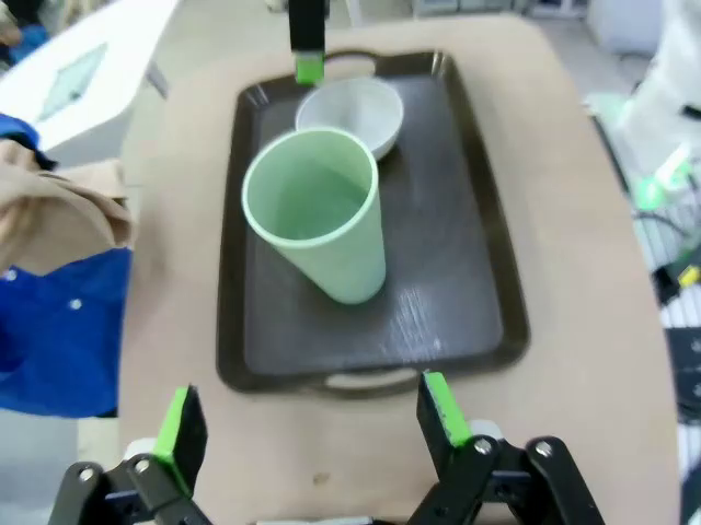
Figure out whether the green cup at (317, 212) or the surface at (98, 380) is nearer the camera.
The green cup at (317, 212)

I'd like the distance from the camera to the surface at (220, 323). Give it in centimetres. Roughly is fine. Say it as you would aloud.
Thirty-seven centimetres

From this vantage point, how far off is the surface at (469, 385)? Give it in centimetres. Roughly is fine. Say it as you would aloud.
Thirty-three centimetres

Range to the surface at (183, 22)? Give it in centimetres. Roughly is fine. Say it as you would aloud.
Two hundred twenty-eight centimetres

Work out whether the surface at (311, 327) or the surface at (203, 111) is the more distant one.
The surface at (203, 111)

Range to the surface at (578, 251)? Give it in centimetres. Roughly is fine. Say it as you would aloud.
Thirty-six centimetres

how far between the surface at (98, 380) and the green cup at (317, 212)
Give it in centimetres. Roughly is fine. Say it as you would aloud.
Forty-two centimetres

